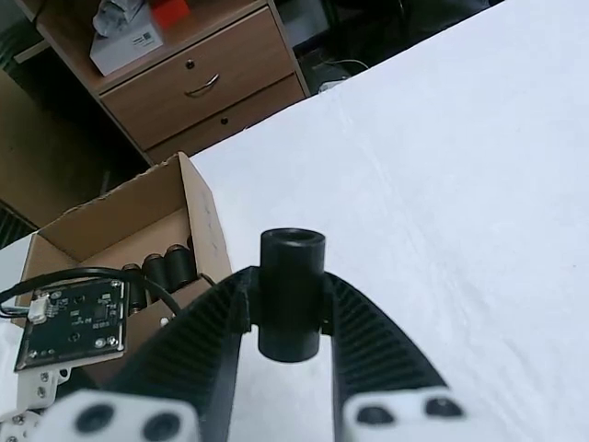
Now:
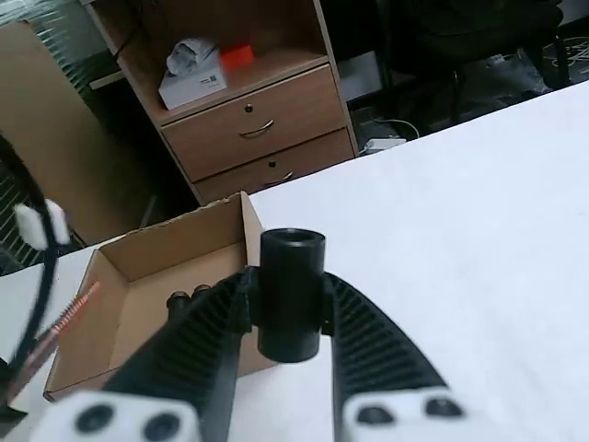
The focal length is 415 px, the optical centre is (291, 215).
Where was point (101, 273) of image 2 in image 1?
[45, 260]
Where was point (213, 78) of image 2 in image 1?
[146, 36]
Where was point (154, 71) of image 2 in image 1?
[81, 36]
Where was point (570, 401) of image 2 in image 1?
[517, 315]
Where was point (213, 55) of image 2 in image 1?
[144, 10]
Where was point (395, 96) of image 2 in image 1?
[343, 34]
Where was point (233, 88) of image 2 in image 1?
[170, 45]
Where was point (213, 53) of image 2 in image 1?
[144, 8]
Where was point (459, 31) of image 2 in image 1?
out of view
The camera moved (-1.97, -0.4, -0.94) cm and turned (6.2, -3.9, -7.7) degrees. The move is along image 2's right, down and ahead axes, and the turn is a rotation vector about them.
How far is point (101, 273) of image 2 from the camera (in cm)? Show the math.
In image 1: (45, 260)
Lens distortion: small
Without the rotation = (45, 260) rotated by (-6.2, 3.9, 7.7) degrees = (72, 272)
Parallax in x = 72 - 101 = -29 px
Pixels from centre = 72 - 291 = -219 px
Depth = (focal length * move right - pixels from centre * move ahead) / parallax = (415 * (-1.97) - (-219) * (-0.94)) / (-29) = (-817.55 - 205.86) / (-29) = -1023.41 / (-29) = 35.3 cm
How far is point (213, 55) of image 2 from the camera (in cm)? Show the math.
In image 1: (144, 10)
Lens distortion: small
Without the rotation = (144, 10) rotated by (-6.2, 3.9, 7.7) degrees = (205, 52)
Parallax in x = 205 - 213 = -8 px, too small to triangulate
Estimated depth ≈ 103.0 cm
